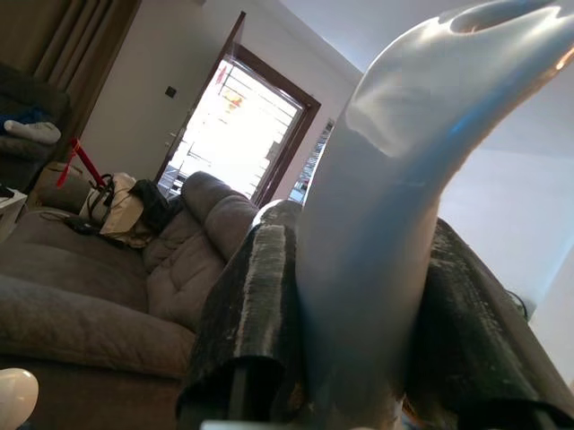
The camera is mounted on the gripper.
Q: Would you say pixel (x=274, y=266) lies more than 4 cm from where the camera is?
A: Yes
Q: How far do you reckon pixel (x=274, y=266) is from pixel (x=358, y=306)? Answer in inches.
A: About 0.6 in.
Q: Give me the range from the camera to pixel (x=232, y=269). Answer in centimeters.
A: About 6.4 cm.
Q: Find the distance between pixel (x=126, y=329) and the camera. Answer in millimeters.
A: 865 mm, roughly.
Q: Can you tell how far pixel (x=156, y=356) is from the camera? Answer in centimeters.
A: Estimated at 86.4 cm.
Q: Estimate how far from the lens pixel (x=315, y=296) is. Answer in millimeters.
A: Estimated at 58 mm.
